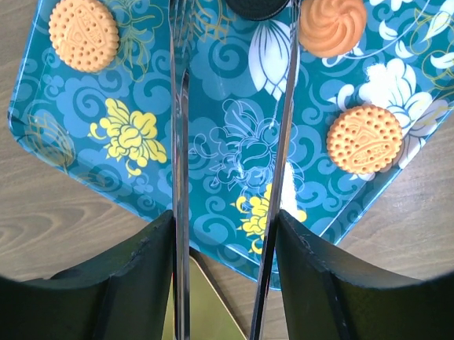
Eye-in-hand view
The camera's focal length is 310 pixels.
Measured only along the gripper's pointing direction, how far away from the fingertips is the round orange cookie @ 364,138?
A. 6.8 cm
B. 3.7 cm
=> A
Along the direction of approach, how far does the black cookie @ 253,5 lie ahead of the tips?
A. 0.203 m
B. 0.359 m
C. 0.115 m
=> C
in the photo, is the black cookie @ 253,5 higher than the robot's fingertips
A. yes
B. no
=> A
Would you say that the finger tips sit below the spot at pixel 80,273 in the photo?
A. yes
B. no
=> B
